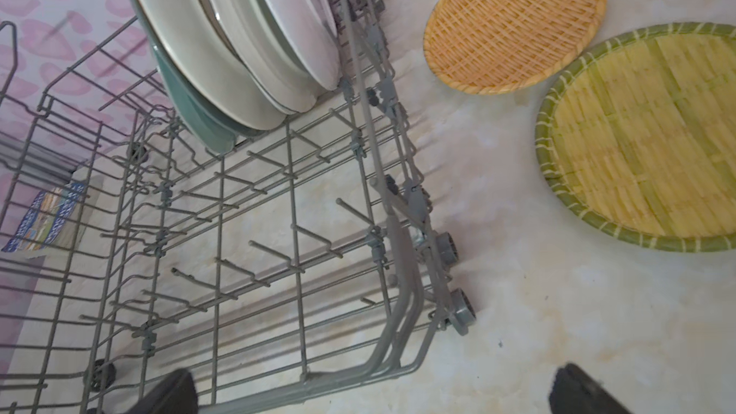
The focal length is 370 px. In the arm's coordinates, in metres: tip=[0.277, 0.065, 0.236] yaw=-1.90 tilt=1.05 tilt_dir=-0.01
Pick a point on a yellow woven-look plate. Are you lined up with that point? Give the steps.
Yellow woven-look plate: at (693, 135)
Where the gripper would land if lowered straight down: (513, 392)
Gap right in the picture ≈ 0.160 m
Gap up in the picture ≈ 0.157 m
Picture right, in the arm's axes = (cos(yaw), sin(yaw)) = (cos(-1.90), sin(-1.90)) = (-0.323, -0.946)
Picture up, in the arm's axes = (-sin(yaw), cos(yaw)) = (0.946, -0.323)
Move = gap right × picture right + gap up × picture up = 0.160 × (-0.323, -0.946) + 0.157 × (0.946, -0.323) = (0.097, -0.202) m
Goal = tip + move = (0.277, 0.065) + (0.097, -0.202) = (0.374, -0.137) m
Distance to move = √(0.097² + (-0.202)²) = 0.224 m
Lined up (within 0.02 m)? 0.224 ≥ 0.02, so no
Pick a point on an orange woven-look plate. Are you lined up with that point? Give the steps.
Orange woven-look plate: at (515, 18)
Where the gripper would land if lowered straight down: (513, 392)
Gap right in the picture ≈ 0.064 m
Gap up in the picture ≈ 0.328 m
Picture right, in the arm's axes = (cos(yaw), sin(yaw)) = (cos(-1.90), sin(-1.90)) = (-0.323, -0.946)
Picture up, in the arm's axes = (-sin(yaw), cos(yaw)) = (0.946, -0.323)
Move = gap right × picture right + gap up × picture up = 0.064 × (-0.323, -0.946) + 0.328 × (0.946, -0.323) = (0.290, -0.166) m
Goal = tip + move = (0.277, 0.065) + (0.290, -0.166) = (0.567, -0.101) m
Distance to move = √(0.290² + (-0.166)²) = 0.334 m
Lined up (within 0.02 m)? 0.334 ≥ 0.02, so no
